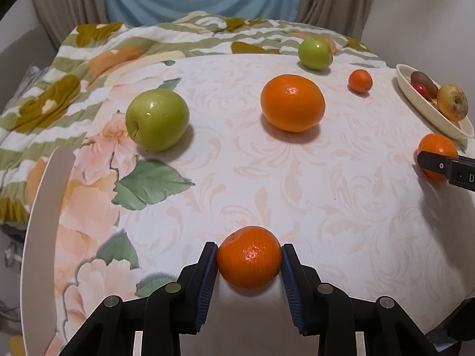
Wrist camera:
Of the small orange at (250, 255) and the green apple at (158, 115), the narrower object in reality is the small orange.
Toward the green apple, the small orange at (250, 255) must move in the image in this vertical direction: up.
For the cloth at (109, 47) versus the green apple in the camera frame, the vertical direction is up.
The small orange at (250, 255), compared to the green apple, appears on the right side in the image.
